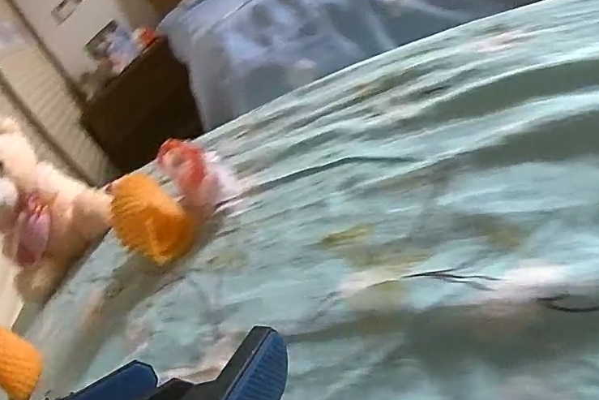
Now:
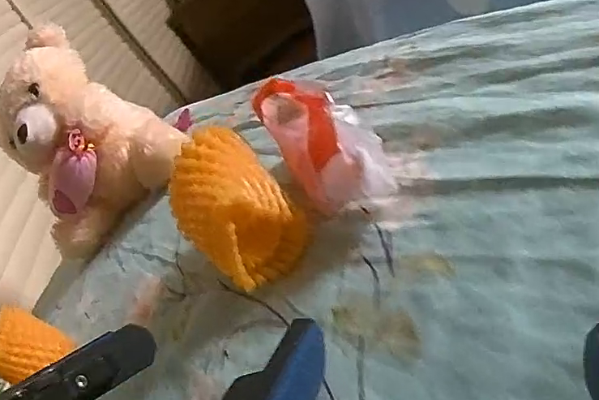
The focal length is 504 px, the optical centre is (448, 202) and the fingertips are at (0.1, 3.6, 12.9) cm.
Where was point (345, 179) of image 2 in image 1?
[210, 190]
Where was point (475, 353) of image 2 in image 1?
[271, 254]
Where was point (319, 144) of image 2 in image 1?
[196, 174]
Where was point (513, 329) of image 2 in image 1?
[287, 239]
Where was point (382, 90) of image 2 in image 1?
[238, 144]
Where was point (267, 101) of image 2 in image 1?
[166, 155]
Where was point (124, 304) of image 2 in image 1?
[79, 312]
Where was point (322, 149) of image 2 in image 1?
[197, 176]
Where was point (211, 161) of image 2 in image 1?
[135, 190]
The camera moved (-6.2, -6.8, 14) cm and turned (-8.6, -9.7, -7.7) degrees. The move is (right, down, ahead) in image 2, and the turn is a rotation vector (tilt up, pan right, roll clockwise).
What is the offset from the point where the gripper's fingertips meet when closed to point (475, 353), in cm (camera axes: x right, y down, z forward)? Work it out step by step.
Match in image 1: (271, 254)
Lens distortion: small
Corrected for the turn = (271, 254) rotated by (8.6, 9.7, 7.7) degrees = (362, 160)
Parallax in y = 160 - 353 = -193 px
Pixels from centre = 160 - 202 = -42 px
Depth = (focal length * move down - pixels from centre * move ahead) / parallax = (504 * (-6.8) - (-42) * 14) / (-193) = (-3427.2 - (-588)) / (-193) = -2839.2 / (-193) = 14.7 cm
Right of the camera = (x - centre x) * depth / focal length = (475 - 448) * 14.7 / 504 = 0.8 cm
Down from the camera = (y - centre y) * depth / focal length = (353 - 202) * 14.7 / 504 = 4.4 cm
Offset = (right, down, depth) - fingertips = (0.8, 4.4, 14.7) - (0.1, 3.6, 12.9) = (0.7, 0.8, 1.8) cm
Between the fingers? maybe
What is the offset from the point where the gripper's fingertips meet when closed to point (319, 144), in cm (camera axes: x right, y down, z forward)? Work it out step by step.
Match in image 1: (196, 174)
Lens distortion: too large to triangulate
Depth ~ 21.0 cm
Right of the camera ~ -5.5 cm
Down from the camera ~ -2.5 cm
Offset = (right, down, depth) - fingertips = (-5.5, -2.5, 21.0) - (0.1, 3.6, 12.9) = (-5.6, -6.1, 8.1) cm
Between the fingers? no
